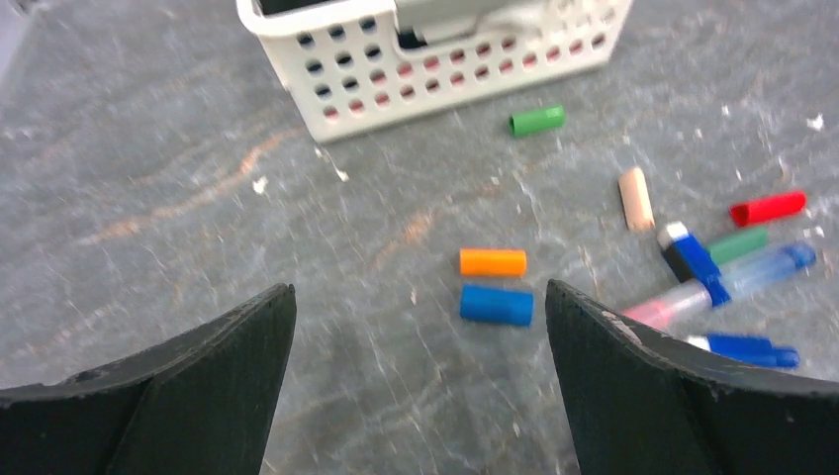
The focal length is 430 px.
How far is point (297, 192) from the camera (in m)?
0.239
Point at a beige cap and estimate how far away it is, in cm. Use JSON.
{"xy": [635, 198], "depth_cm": 21.1}
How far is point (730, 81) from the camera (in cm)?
25.7
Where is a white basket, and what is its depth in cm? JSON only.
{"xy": [347, 94], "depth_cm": 22.5}
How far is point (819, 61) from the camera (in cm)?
26.0
